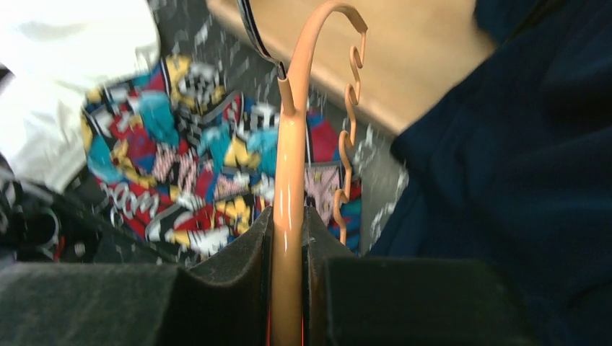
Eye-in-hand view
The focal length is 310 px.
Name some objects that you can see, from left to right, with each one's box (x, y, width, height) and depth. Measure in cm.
- white cloth: [0, 0, 159, 192], 51.6 cm
- colorful patterned cloth: [83, 56, 278, 203], 44.4 cm
- light wooden board: [207, 0, 287, 136], 42.9 cm
- dark blue cloth: [370, 0, 242, 345], 23.3 cm

